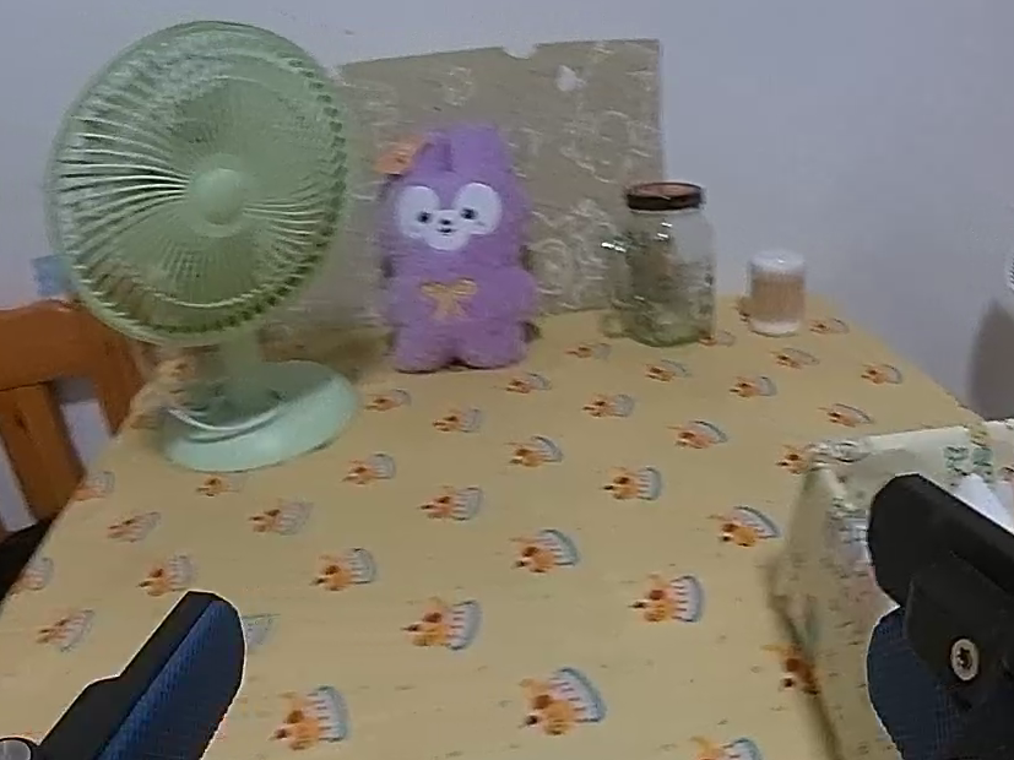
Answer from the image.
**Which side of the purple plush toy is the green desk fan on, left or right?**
left

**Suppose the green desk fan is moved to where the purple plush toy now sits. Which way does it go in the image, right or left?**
right

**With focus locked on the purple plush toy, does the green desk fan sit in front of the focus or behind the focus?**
in front of the focus

